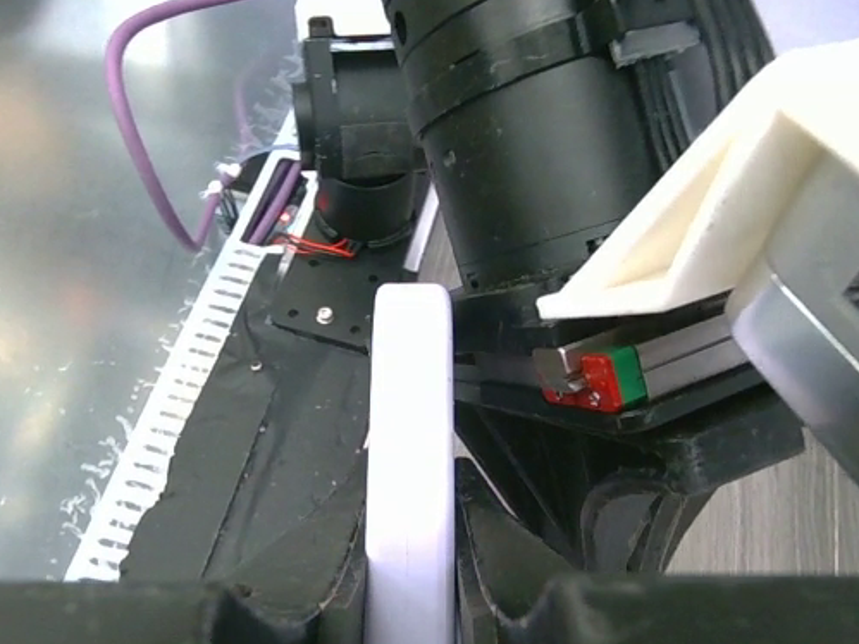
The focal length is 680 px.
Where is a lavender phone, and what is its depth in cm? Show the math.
Pixel: (412, 495)
Edges: (365, 532), (453, 532)
Apparent size = 453 − 365 = 88 px
Real size ≈ 1.2 cm
Distance from the camera = focal length × real size / apparent size = 680 × 1.2 / 88 = 9.3 cm
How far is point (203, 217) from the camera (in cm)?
45.0
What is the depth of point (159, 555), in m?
0.354
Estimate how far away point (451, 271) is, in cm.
45.2
